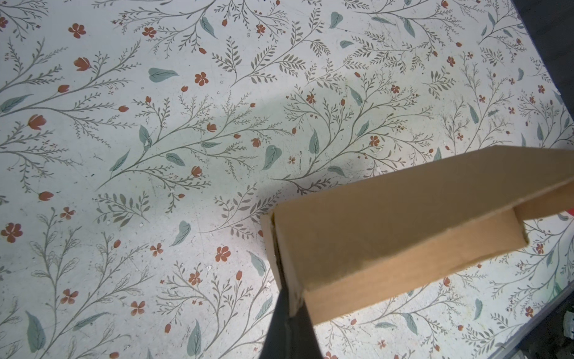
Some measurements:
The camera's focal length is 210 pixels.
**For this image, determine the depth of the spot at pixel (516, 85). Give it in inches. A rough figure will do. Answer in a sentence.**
The camera is separated from the spot at pixel (516, 85) by 14 inches.

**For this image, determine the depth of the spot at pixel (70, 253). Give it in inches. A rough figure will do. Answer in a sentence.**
The camera is separated from the spot at pixel (70, 253) by 8 inches.

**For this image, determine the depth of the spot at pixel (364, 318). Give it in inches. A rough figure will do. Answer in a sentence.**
The camera is separated from the spot at pixel (364, 318) by 10 inches.

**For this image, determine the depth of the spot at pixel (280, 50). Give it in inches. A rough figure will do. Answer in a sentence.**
The camera is separated from the spot at pixel (280, 50) by 11 inches.

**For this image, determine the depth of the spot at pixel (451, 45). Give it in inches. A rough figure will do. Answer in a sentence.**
The camera is separated from the spot at pixel (451, 45) by 14 inches.

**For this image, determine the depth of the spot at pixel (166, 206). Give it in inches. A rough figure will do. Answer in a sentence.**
The camera is separated from the spot at pixel (166, 206) by 9 inches.

